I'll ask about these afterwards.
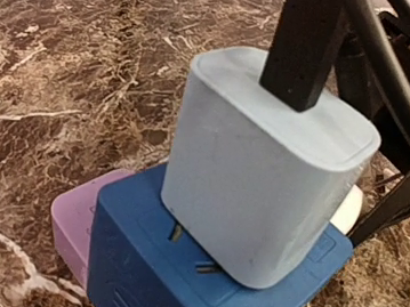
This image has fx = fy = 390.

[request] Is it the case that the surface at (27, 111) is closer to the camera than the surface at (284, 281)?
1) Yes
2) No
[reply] 2) No
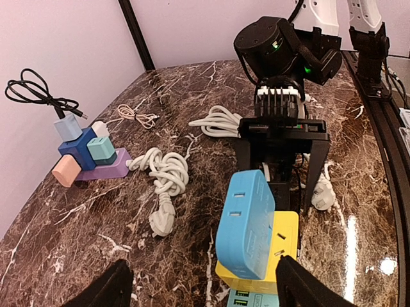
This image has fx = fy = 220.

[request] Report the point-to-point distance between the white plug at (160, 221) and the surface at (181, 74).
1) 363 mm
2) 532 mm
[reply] 2) 532 mm
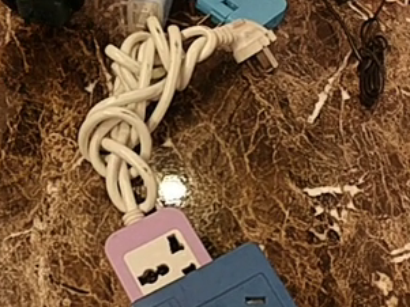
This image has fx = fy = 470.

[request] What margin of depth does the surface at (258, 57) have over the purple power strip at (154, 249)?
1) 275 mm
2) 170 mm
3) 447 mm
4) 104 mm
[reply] 4) 104 mm
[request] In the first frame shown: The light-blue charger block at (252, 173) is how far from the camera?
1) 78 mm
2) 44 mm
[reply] 1) 78 mm
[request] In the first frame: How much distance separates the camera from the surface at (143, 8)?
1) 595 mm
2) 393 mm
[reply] 2) 393 mm
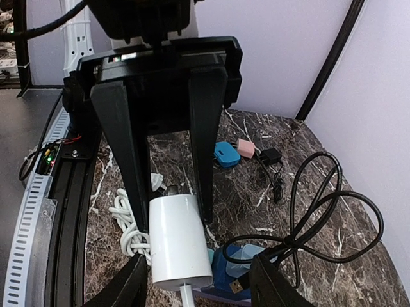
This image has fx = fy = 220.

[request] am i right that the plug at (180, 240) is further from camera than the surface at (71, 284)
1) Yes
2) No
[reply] 2) No
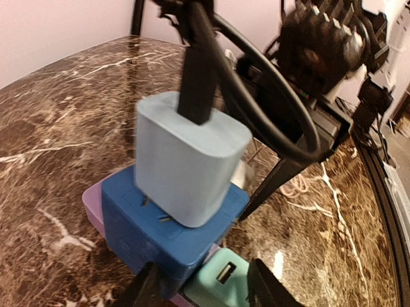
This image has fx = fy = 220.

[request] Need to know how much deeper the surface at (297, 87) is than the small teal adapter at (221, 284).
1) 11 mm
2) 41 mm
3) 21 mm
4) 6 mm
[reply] 2) 41 mm
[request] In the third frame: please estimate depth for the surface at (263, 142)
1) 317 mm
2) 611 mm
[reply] 1) 317 mm
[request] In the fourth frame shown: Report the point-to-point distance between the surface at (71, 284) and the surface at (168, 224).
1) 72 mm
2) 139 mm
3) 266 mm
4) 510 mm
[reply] 3) 266 mm
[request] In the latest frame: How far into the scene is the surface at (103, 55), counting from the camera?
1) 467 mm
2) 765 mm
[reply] 1) 467 mm
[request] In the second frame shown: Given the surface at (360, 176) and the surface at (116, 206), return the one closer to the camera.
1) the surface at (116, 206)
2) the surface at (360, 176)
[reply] 2) the surface at (360, 176)
